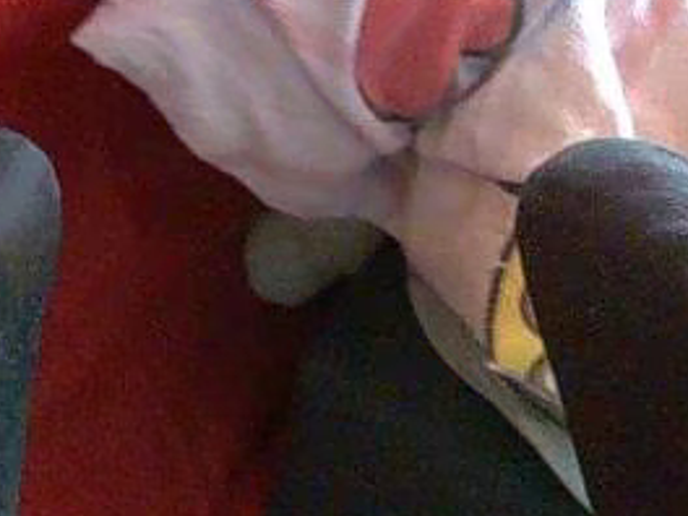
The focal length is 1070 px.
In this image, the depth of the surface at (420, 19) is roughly 0.325 m.
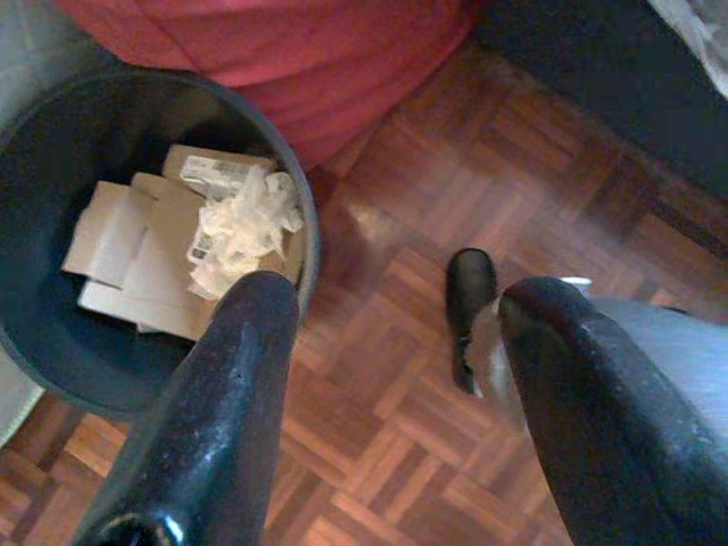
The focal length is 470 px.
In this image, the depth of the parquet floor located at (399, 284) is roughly 0.630 m.
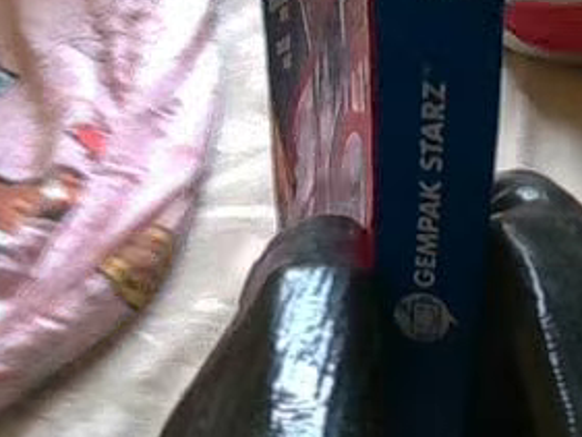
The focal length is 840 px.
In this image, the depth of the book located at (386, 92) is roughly 0.066 m.
